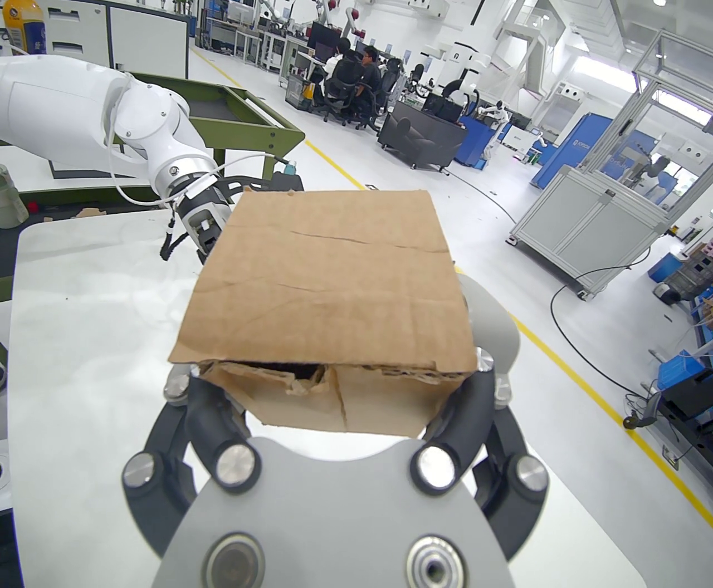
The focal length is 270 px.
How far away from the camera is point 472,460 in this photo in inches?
2.44

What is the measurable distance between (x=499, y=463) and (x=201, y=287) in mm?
102

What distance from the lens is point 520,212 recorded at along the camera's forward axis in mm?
3911

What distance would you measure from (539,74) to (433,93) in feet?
13.45

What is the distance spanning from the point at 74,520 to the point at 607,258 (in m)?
3.49

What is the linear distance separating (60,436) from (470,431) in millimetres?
414

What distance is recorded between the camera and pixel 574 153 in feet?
13.57

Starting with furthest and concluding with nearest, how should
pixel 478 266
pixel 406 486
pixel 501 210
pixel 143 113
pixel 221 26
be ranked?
pixel 221 26 > pixel 501 210 > pixel 478 266 > pixel 143 113 > pixel 406 486

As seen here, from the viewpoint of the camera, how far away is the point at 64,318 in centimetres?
35.0

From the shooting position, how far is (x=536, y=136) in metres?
5.64

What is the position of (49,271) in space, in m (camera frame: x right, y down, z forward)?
(-0.453, -0.020, 0.386)

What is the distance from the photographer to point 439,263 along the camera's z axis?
8.7 cm

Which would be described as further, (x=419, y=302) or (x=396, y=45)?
(x=396, y=45)

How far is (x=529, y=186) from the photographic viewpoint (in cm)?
514.7

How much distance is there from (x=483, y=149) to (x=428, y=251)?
18.825 ft

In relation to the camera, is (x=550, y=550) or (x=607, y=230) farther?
(x=607, y=230)

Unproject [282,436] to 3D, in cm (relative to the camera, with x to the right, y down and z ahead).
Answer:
(-7.9, 19.2, 33.4)

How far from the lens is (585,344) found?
1.95m

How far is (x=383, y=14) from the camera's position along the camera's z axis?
18.480ft

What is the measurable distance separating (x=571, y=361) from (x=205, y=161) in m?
2.33

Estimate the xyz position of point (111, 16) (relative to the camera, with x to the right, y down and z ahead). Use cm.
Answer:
(-111.1, -127.5, 112.2)

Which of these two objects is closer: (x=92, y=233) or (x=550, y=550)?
(x=550, y=550)

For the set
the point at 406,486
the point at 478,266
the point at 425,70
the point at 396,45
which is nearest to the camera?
the point at 406,486
